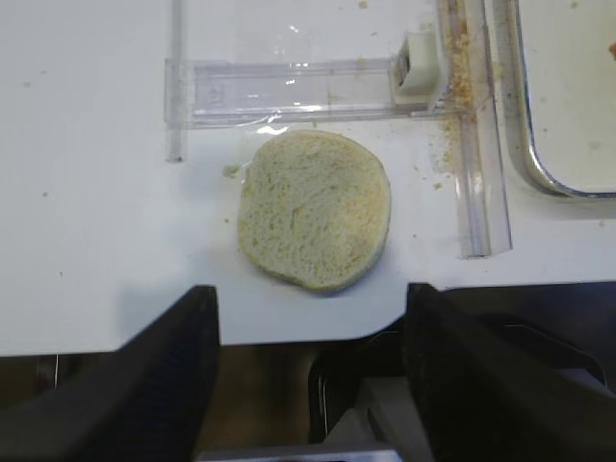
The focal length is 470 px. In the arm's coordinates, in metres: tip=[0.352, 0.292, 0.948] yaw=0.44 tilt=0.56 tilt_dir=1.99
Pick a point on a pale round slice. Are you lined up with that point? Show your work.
Pale round slice: at (315, 206)
Spot straight below the gripper: (305, 308)
Gap right in the image: about 0.005 m
Gap up in the image: about 0.054 m
Image right, in the arm's axes = (cos(yaw), sin(yaw)) = (cos(0.44), sin(0.44)) = (0.905, 0.426)
Image up, in the arm's axes = (-sin(yaw), cos(yaw)) = (-0.426, 0.905)
Move = gap right * image right + gap up * image up = 0.005 * (0.905, 0.426) + 0.054 * (-0.426, 0.905) = (-0.018, 0.051) m
New position = tip + move = (0.352, 0.292) + (-0.018, 0.051) = (0.334, 0.343) m
Distance to move = sqrt((-0.018)^2 + 0.051^2) = 0.054 m
Lined up (within 0.02 m)? 0.054 >= 0.02, so no
